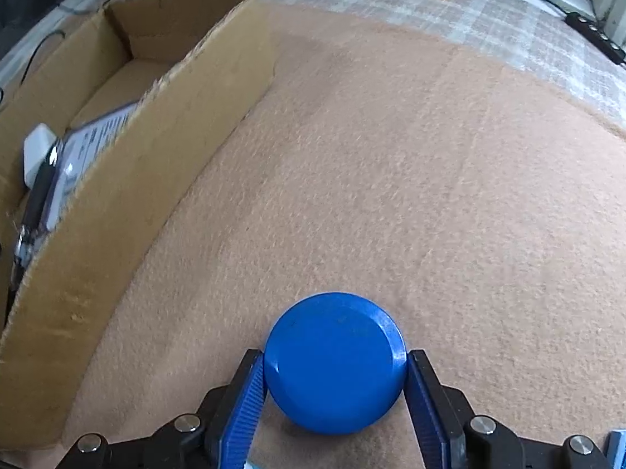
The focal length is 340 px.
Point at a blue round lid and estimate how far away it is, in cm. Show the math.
Pixel: (333, 353)
Endpoints: (335, 292), (335, 434)
Size in the image = 434 - 292 = 142 px
Physical size ≈ 5.0 cm
Distance from the camera = focal length × physical size / size in the image = 340 × 5.0 / 142 = 12.0 cm
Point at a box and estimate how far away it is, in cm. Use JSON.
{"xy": [194, 52], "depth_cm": 11.1}
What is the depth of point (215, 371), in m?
0.14
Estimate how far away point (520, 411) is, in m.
0.12
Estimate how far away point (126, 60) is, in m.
0.21
